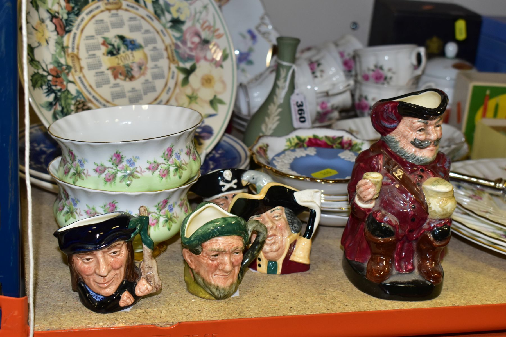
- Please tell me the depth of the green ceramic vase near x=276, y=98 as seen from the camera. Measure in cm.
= 110.4
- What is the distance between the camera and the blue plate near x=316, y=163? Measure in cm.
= 98.8
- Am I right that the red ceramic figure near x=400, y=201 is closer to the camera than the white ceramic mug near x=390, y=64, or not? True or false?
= true
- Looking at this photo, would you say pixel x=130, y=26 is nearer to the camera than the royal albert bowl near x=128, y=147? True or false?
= false
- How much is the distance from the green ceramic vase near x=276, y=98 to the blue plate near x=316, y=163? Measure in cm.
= 15.3
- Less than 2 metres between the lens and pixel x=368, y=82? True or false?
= true
